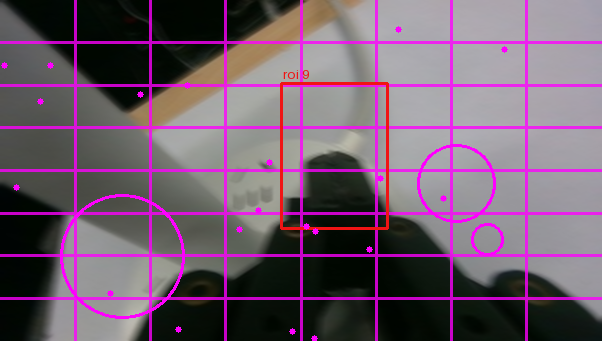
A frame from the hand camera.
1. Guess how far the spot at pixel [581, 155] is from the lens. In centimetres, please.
around 11.7 cm
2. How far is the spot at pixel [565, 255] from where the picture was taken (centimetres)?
around 10.2 cm
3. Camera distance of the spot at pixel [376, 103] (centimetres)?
around 17.3 cm
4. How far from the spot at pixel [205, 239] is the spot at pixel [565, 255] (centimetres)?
around 11.6 cm
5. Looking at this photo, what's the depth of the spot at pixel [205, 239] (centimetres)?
around 8.5 cm
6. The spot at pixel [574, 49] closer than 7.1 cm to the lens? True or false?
false
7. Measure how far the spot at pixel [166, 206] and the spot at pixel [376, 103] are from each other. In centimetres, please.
around 13.3 cm
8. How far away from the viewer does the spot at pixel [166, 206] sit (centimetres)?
around 7.2 cm
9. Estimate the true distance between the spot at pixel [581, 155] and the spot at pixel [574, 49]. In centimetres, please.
around 6.2 cm
